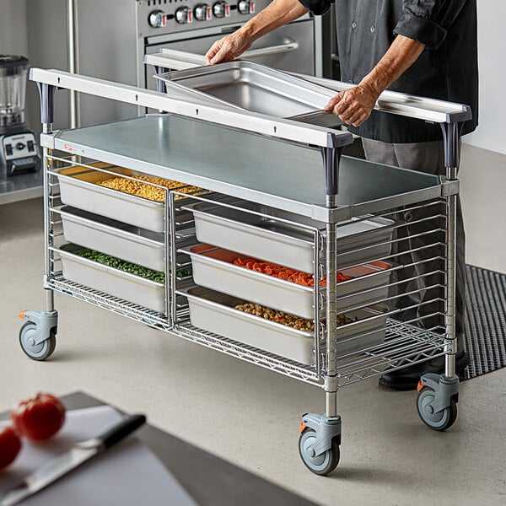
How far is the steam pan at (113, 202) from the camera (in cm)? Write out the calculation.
Edge pixels: (57, 175), (164, 208)
Physical size ≈ 32.6 cm
Apparent size = √((164 - 57)² + (208 - 175)²) = 112 px
Focal length ≈ 1650 px
Distance = focal length · physical size / apparent size = 1650 · 32.6 / 112 = 480.3 cm
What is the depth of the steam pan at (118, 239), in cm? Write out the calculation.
Edge pixels: (62, 224), (164, 254)
Physical size ≈ 31.5 cm
Apparent size = √((164 - 62)² + (254 - 224)²) = 106 px
Distance = focal length · physical size / apparent size = 1650 · 31.5 / 106 = 490.3 cm
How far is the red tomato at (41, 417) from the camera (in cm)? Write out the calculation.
Edge pixels: (10, 417), (65, 417)
Physical size ≈ 6.9 cm
Apparent size = 65 - 10 = 55 px
Distance = focal length · physical size / apparent size = 1650 · 6.9 / 55 = 207.0 cm
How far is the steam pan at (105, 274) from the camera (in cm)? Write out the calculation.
Edge pixels: (60, 257), (165, 301)
Physical size ≈ 34.2 cm
Apparent size = √((165 - 60)² + (301 - 257)²) = 114 px
Distance = focal length · physical size / apparent size = 1650 · 34.2 / 114 = 495.0 cm
